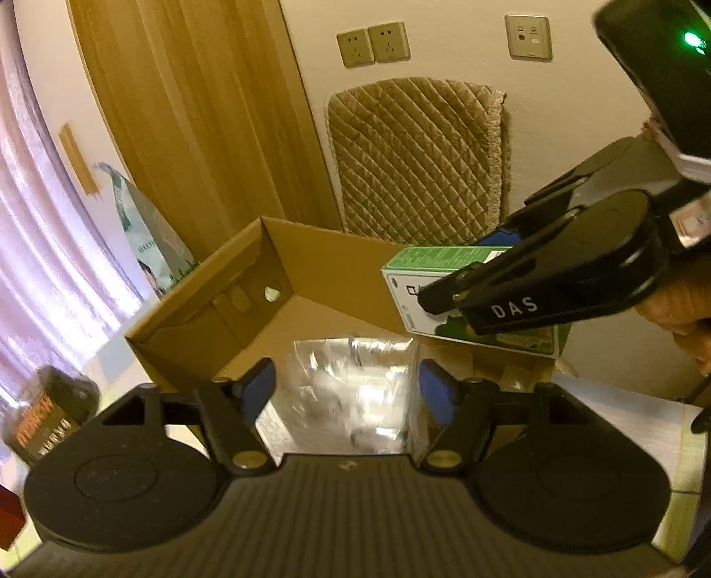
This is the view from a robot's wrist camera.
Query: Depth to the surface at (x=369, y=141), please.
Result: 69.8 cm
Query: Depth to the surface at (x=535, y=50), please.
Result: 41.7 cm
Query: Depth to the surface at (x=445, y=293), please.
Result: 17.1 cm
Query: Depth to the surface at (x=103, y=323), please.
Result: 113.3 cm
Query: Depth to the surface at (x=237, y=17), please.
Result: 52.2 cm
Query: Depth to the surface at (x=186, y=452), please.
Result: 5.7 cm
